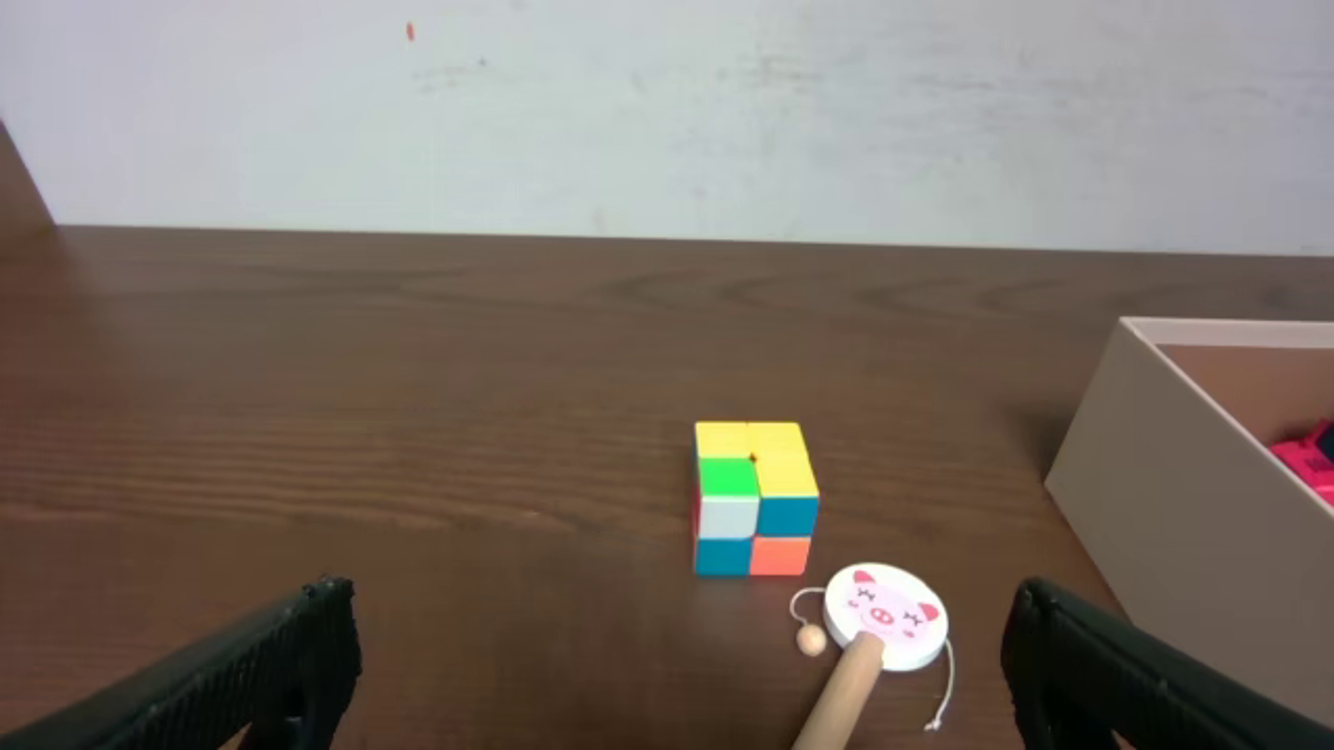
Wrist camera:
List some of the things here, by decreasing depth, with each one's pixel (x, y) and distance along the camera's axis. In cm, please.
1. colorful puzzle cube: [757, 498]; 27.9 cm
2. pink object: [886, 613]; 27.8 cm
3. white box: [1166, 473]; 26.7 cm

